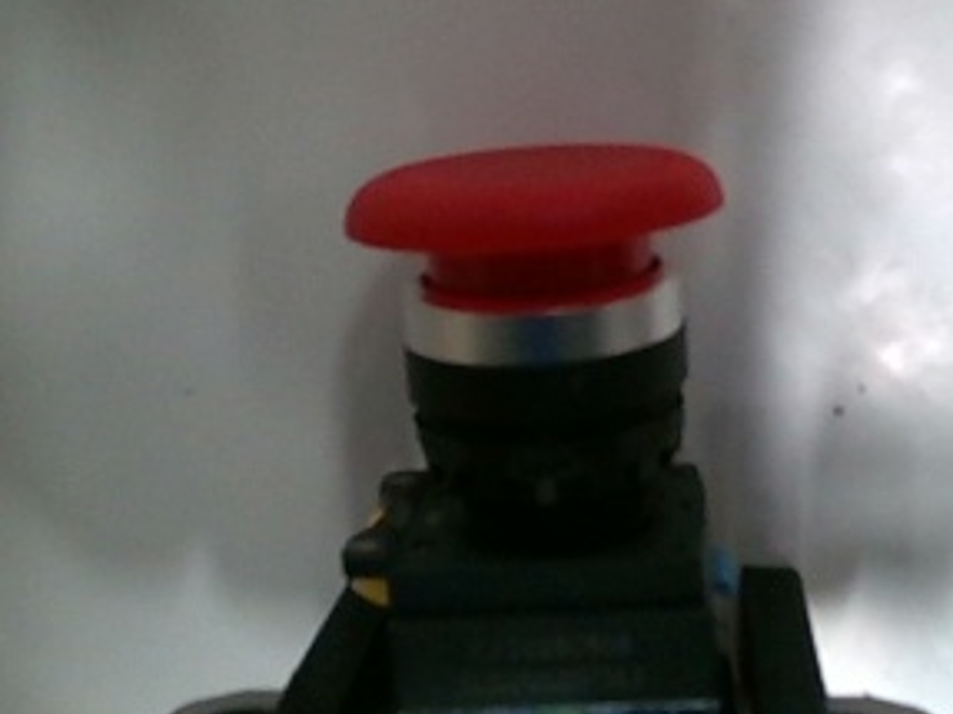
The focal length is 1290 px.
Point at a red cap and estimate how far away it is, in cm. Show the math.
Location: (519, 227)
Endpoints: (357, 241), (702, 217)
Size in pixels = √((702 - 357)² + (241 - 217)²) = 346 px
Real size ≈ 3.7 cm
Distance = focal length × real size / size in pixels = 1290 × 3.7 / 346 = 13.8 cm
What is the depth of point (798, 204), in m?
0.164
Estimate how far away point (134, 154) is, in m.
0.165
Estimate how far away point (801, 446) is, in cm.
16.7
